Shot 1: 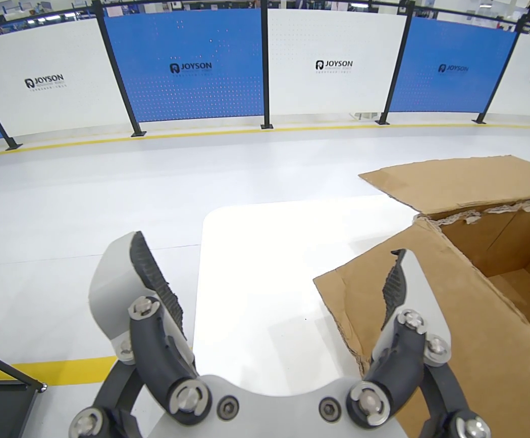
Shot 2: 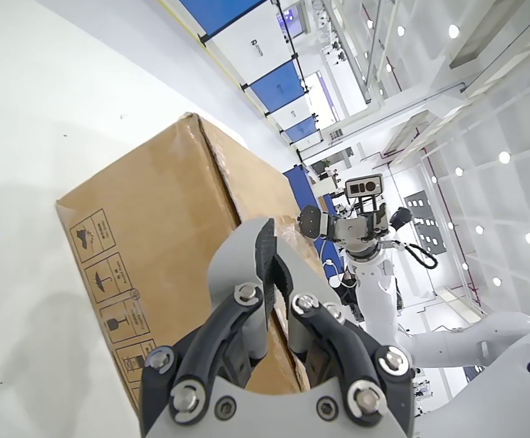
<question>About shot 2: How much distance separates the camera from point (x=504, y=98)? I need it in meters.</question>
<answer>About 4.26 m.</answer>
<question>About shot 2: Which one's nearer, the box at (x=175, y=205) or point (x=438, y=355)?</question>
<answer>The box at (x=175, y=205).</answer>
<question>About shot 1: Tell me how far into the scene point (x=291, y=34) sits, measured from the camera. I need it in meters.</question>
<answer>About 2.41 m.</answer>
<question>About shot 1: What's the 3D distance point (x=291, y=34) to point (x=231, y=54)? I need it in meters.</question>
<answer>About 0.62 m.</answer>
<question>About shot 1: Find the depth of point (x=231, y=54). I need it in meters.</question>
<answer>About 2.45 m.</answer>
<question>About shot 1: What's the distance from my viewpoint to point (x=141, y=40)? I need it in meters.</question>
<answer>About 2.29 m.</answer>
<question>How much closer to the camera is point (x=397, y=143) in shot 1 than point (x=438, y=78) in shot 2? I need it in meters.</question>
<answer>2.59 m.</answer>
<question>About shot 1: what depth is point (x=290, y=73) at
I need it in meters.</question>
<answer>About 2.61 m.</answer>
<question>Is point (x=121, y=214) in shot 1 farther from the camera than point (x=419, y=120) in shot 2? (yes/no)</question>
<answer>No.</answer>
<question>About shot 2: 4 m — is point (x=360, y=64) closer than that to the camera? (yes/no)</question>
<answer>No.</answer>
